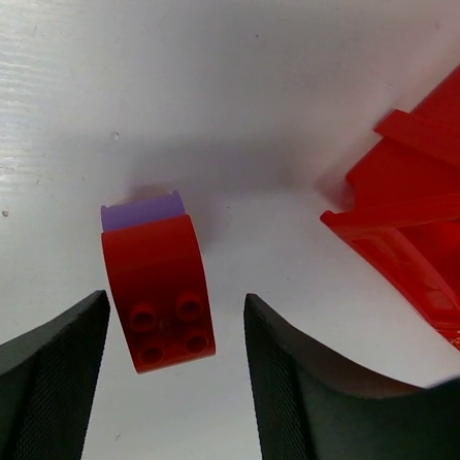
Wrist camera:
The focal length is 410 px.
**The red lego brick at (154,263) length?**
approx. 0.054 m

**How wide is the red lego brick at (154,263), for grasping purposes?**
approx. 0.031 m

